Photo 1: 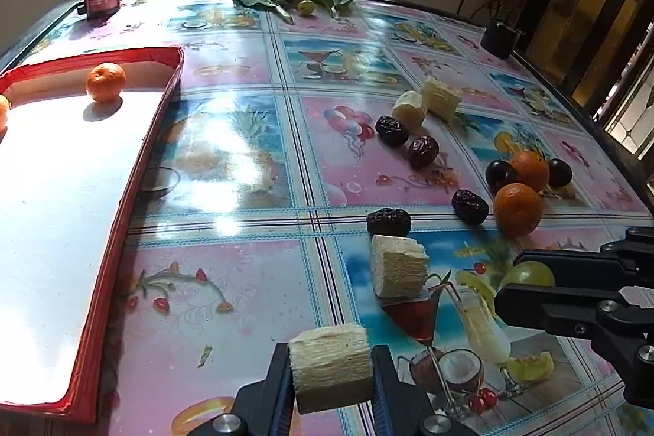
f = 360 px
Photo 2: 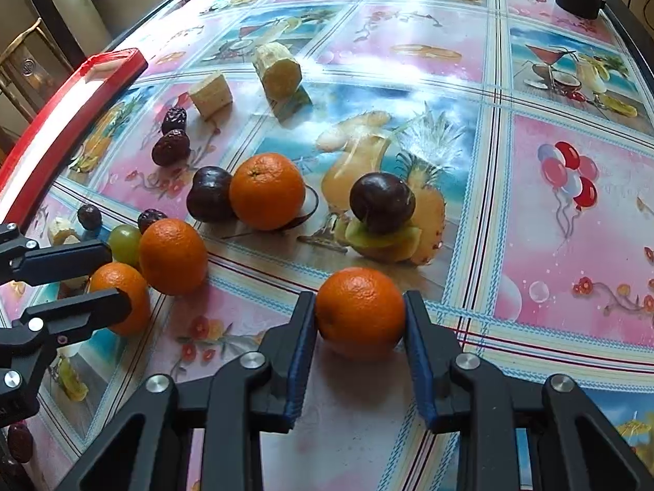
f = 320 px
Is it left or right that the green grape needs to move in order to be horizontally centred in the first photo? left
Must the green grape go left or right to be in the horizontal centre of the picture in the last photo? right
